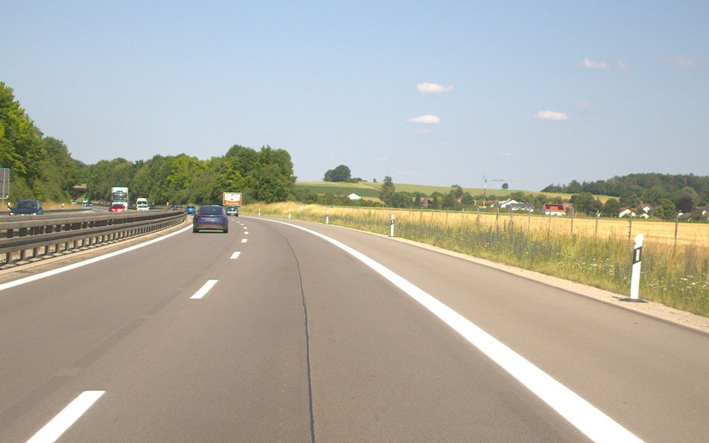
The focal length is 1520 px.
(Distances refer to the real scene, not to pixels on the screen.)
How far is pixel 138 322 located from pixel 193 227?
61227 mm

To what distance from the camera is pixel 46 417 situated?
35.0 feet

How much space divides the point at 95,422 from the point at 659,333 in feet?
29.7

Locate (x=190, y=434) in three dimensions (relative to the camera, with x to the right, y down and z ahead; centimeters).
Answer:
(-107, 138, 989)

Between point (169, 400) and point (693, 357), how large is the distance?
231 inches

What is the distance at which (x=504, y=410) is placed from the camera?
11.1 metres

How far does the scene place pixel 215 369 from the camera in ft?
45.1

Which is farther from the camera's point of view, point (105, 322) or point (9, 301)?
point (9, 301)

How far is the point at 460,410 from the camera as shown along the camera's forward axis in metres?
11.2

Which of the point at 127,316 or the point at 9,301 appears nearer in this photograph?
the point at 127,316

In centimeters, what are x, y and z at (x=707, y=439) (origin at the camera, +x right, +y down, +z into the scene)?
(229, 141, 989)

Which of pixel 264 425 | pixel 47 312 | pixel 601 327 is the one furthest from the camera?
pixel 47 312

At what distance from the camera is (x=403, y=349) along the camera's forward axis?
1565 cm

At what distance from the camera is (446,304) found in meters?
22.1

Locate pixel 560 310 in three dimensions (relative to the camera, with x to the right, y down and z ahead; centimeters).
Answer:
(290, 125, 2150)

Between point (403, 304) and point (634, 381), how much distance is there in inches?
362

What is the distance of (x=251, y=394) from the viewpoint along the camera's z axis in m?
12.0

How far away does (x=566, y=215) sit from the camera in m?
50.6

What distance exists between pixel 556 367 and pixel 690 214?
22.4m

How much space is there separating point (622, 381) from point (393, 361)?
2.36 metres

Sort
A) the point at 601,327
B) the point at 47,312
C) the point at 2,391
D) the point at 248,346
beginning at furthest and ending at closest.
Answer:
the point at 47,312 → the point at 601,327 → the point at 248,346 → the point at 2,391

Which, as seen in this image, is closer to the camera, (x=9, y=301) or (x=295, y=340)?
(x=295, y=340)

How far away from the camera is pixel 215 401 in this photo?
1160 centimetres
